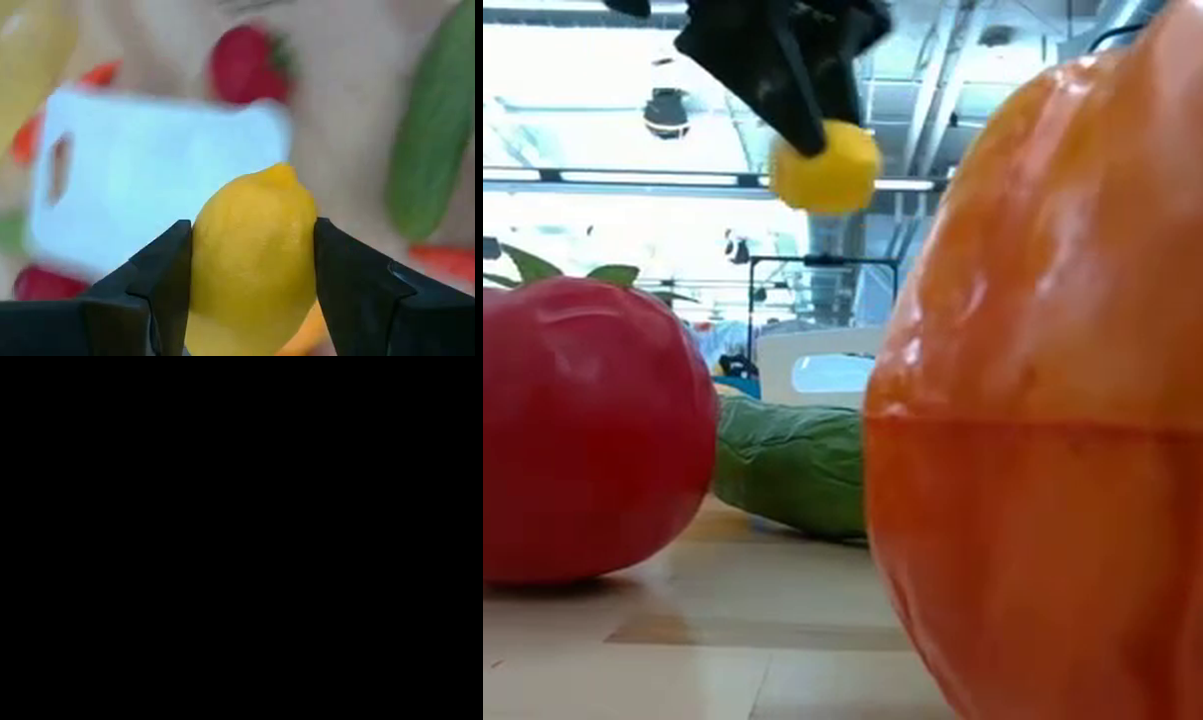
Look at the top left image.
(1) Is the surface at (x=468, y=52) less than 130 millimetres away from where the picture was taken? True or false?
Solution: False
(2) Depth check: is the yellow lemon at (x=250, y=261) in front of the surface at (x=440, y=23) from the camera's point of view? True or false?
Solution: True
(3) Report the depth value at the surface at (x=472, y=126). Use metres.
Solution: Around 0.215 metres
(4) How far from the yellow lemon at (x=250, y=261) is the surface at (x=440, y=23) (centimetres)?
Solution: Around 22.9 centimetres
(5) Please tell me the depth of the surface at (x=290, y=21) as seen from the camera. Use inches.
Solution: Around 10.8 inches
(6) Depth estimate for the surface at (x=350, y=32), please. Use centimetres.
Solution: Around 26.2 centimetres
